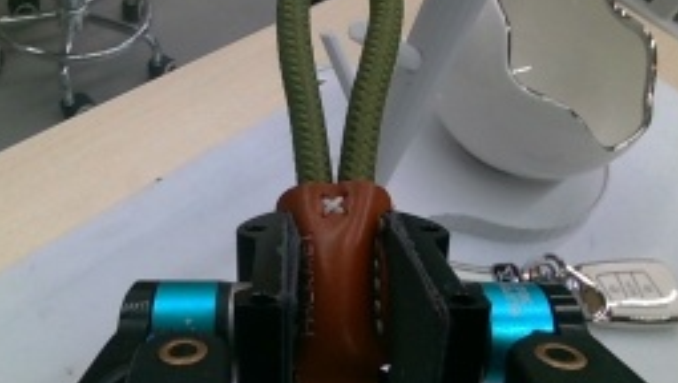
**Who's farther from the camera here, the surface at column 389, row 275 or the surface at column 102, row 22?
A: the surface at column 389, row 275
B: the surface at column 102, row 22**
B

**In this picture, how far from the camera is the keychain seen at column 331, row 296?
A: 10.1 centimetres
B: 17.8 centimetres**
A

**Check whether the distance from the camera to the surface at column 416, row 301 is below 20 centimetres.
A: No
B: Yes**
B

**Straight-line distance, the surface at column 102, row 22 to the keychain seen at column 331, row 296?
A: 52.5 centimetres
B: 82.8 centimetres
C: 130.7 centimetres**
C

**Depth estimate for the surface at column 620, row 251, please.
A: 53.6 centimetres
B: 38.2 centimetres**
B

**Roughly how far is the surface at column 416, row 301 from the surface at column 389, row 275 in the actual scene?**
1.6 centimetres

